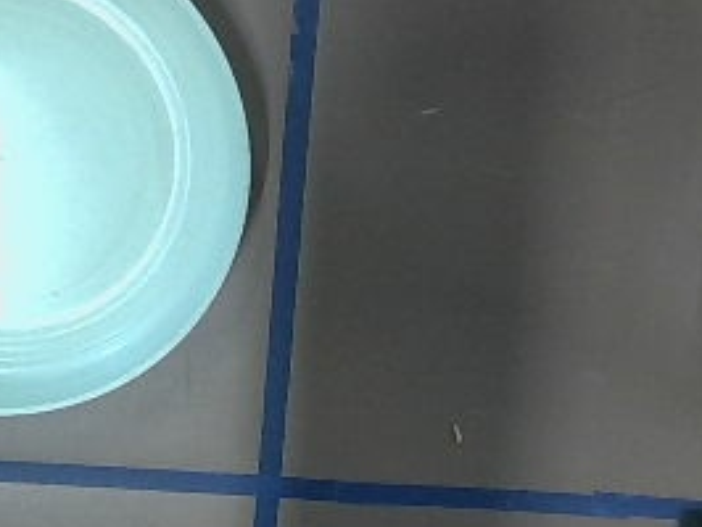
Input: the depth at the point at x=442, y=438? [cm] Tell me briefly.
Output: In camera coordinates, the point at x=442, y=438 has a depth of 51.8 cm.
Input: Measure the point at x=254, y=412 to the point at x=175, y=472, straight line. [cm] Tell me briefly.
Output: The distance from the point at x=254, y=412 to the point at x=175, y=472 is 4.3 cm.
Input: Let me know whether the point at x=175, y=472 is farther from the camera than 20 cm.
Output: yes
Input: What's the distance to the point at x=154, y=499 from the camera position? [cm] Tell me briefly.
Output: The z-distance from the camera to the point at x=154, y=499 is 51.2 cm.
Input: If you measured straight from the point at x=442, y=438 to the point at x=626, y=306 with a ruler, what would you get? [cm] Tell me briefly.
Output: Measured in 3D, the distance from the point at x=442, y=438 to the point at x=626, y=306 is 9.2 cm.
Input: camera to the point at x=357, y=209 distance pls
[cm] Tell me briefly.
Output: From the lens, the point at x=357, y=209 is about 49.6 cm away.
